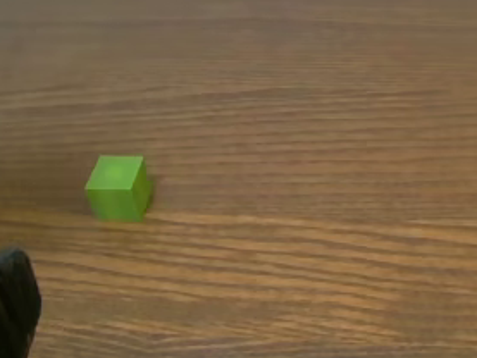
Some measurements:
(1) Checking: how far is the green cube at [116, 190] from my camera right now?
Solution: 315 millimetres
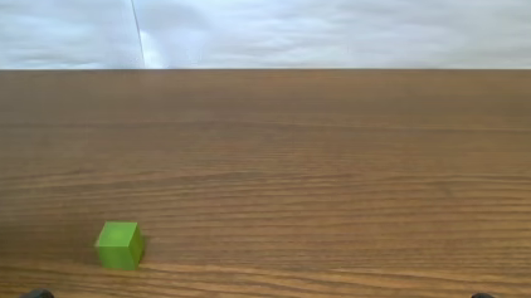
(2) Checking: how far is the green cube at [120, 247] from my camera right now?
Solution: 314 millimetres
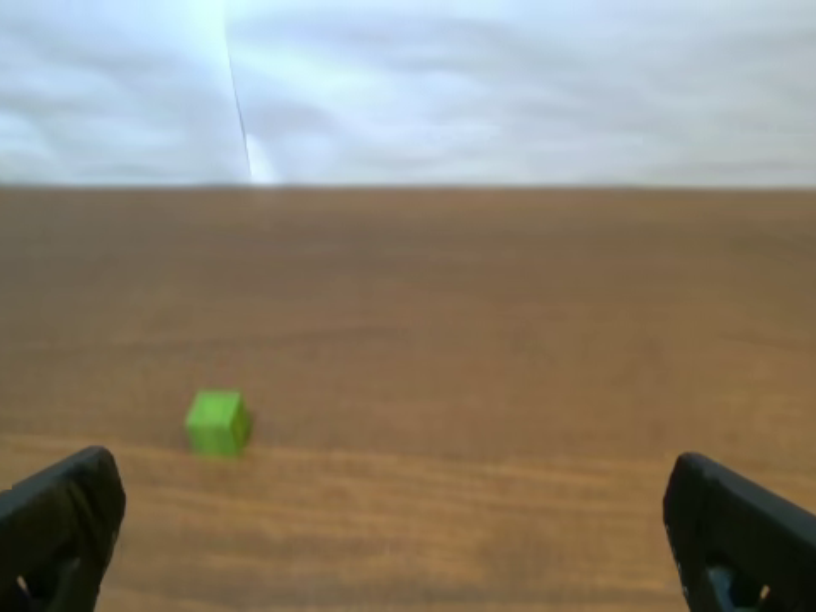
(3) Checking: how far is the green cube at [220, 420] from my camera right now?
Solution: 323 millimetres
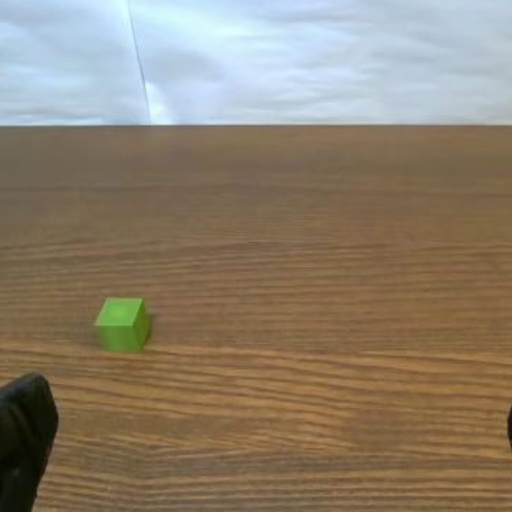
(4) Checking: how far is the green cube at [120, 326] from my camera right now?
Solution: 314 millimetres
